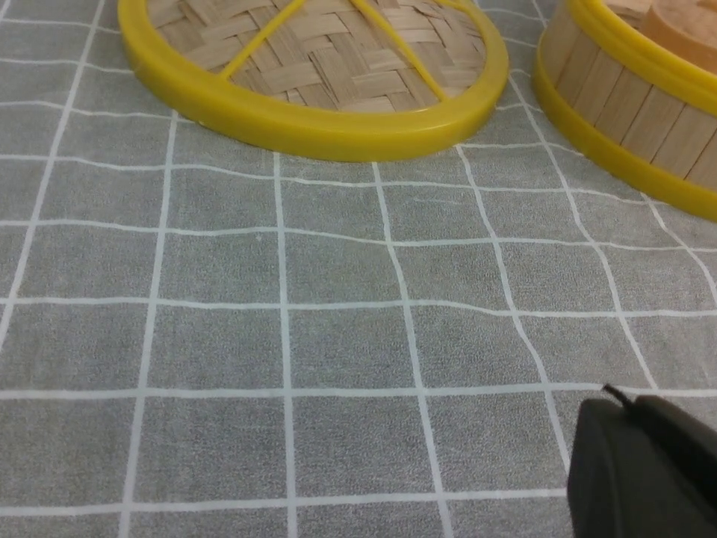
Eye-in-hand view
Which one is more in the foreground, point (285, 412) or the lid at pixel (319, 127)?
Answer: point (285, 412)
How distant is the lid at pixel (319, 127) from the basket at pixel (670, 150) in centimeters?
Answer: 17.3
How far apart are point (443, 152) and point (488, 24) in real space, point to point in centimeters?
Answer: 11.4
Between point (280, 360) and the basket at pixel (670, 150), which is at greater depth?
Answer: basket at pixel (670, 150)
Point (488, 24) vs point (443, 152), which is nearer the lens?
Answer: point (443, 152)
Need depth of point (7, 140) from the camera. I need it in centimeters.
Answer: 28.4
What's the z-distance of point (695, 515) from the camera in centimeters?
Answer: 8.4
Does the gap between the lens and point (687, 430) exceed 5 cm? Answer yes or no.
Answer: yes
